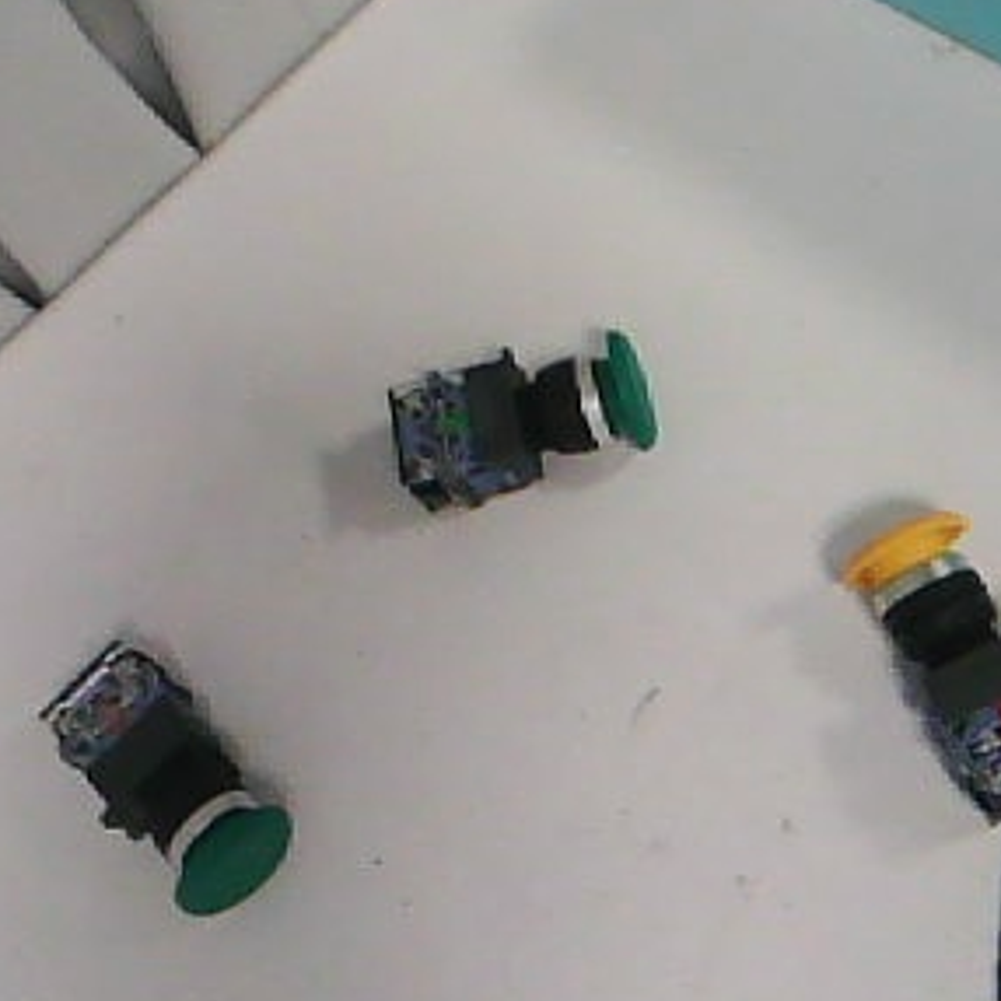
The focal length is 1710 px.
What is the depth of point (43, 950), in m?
0.509
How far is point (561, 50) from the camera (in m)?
0.595
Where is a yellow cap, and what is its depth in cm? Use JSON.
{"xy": [918, 540], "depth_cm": 47.0}
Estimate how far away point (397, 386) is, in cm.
52.7
